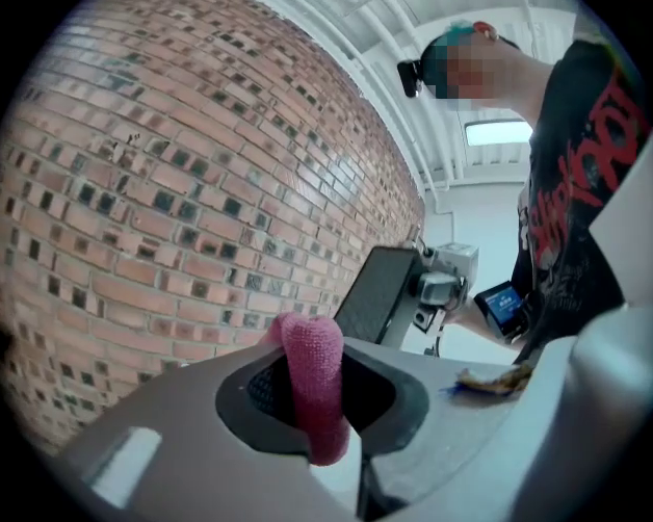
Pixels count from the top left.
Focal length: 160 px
<question>What's the distance to the cloth at (314,385) from the camera position? [centimeters] Number only.</question>
<answer>6.9</answer>
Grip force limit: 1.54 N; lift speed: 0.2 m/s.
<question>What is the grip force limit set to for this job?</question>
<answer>1.54 N</answer>
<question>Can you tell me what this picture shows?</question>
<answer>A gripper's wide-angle view shows a pink fuzzy cloth near a dark opening in a pale surface, with a brick-patterned wall on the left and a person in a black shirt with red lettering on the right.</answer>
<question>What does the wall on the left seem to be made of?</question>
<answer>It seems to be made of bricks or brick-like tiles.</answer>
